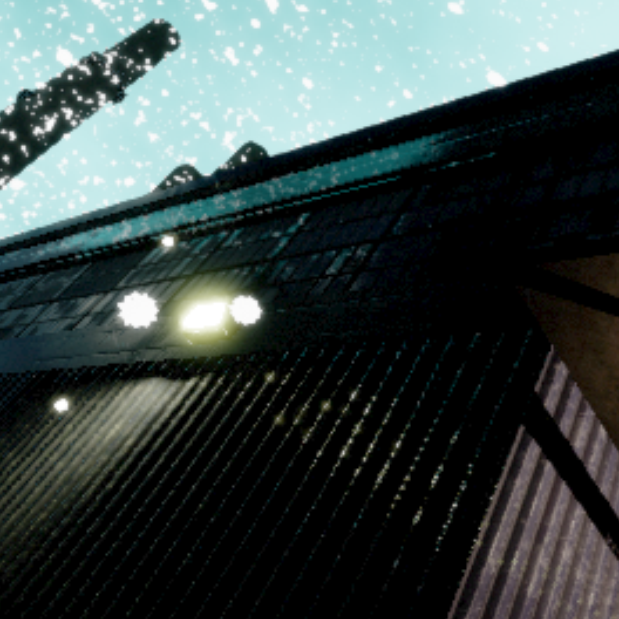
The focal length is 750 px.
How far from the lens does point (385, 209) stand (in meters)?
6.13

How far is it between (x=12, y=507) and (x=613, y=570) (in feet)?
12.8

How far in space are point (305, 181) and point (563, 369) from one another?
14.0ft

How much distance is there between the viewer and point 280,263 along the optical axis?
6563 mm

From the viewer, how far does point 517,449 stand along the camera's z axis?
3205mm

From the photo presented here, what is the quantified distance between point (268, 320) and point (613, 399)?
8.73 ft

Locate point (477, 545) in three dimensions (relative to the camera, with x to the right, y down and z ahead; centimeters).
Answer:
(66, 90, 297)

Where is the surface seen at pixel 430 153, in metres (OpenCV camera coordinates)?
(1.01, -1.30, 6.07)

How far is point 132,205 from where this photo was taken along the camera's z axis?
9892mm

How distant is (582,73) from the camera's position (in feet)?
17.0

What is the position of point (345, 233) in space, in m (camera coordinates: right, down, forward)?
(0.33, -0.64, 6.24)

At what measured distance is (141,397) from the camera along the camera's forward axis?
5.79 m

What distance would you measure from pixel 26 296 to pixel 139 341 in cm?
436

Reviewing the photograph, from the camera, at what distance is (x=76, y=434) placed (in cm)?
597

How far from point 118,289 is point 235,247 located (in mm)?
1679

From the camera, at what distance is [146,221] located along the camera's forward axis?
946cm

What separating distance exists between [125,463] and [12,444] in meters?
1.70

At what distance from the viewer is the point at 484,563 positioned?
118 inches
